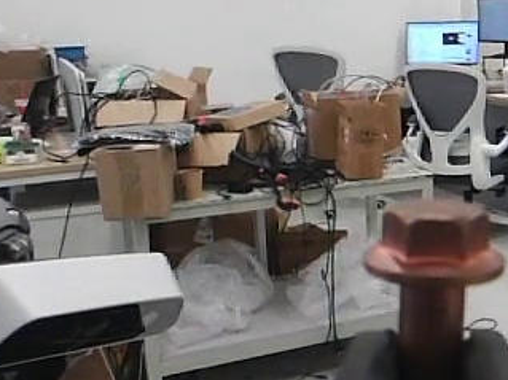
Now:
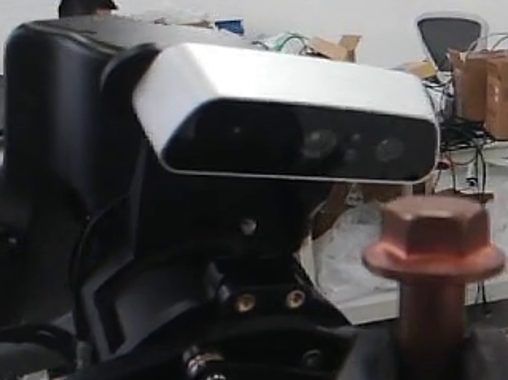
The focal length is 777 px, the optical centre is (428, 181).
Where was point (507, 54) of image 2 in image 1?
[357, 96]
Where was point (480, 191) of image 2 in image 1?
[332, 228]
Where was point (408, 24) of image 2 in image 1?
[264, 56]
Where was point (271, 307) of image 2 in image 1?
moved
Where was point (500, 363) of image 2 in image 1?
on the gripper
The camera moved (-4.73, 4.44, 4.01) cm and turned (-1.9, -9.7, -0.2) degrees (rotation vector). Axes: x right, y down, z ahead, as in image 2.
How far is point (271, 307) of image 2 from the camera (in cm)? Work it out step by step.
In image 1: it moved, so can't triangulate
Depth ≈ 17.0 cm
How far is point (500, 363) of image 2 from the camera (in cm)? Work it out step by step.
In image 1: it moves with the camera, so can't triangulate
Depth ≈ 10.4 cm
